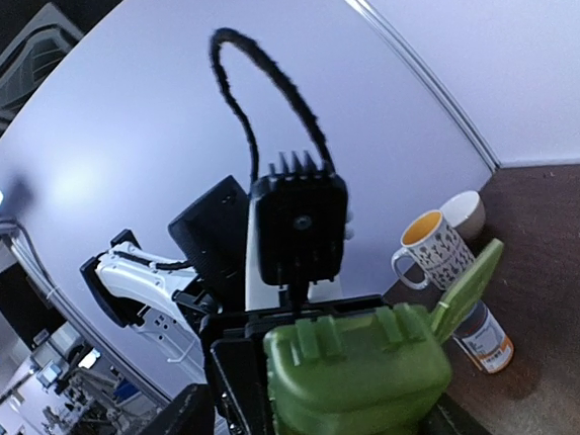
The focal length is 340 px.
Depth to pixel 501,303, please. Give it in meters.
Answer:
~0.419 m
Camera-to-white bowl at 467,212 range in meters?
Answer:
~0.586 m
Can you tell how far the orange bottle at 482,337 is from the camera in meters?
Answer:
~0.321 m
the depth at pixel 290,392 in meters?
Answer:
~0.064 m
